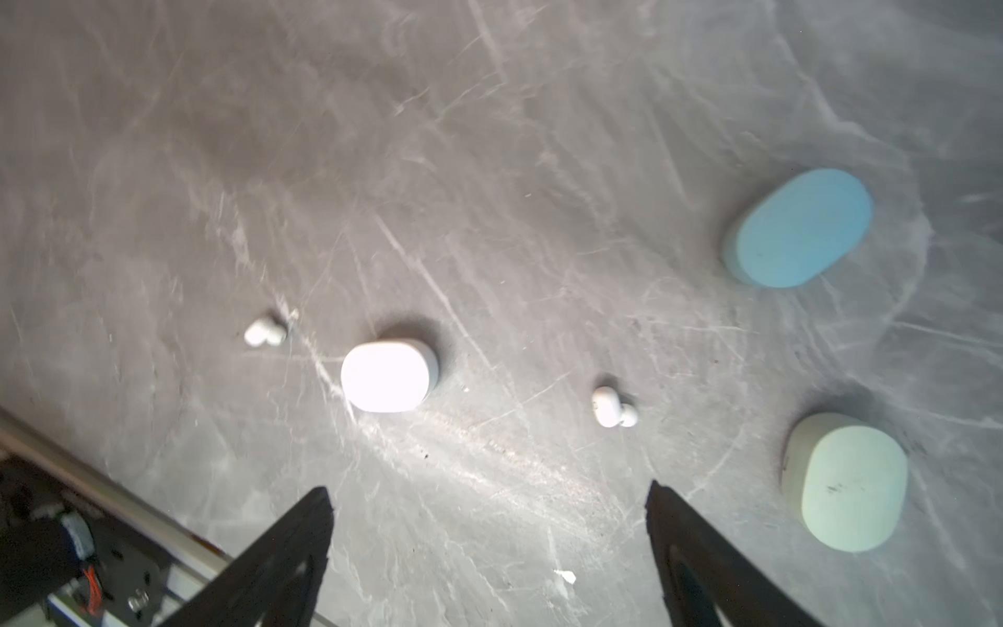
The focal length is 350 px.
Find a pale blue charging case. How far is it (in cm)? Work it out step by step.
Pixel: (792, 236)
Edges: (771, 194), (826, 268)
Span in pixels = sqrt((826 - 771)**2 + (268 - 194)**2) = 92 px
Physical span ~ 4.1 cm
Distance = focal length * physical span / span in pixels = 350 * 4.1 / 92 = 15.6 cm
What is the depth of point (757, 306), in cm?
19.4
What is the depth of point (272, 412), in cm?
26.5
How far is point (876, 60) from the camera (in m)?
0.176
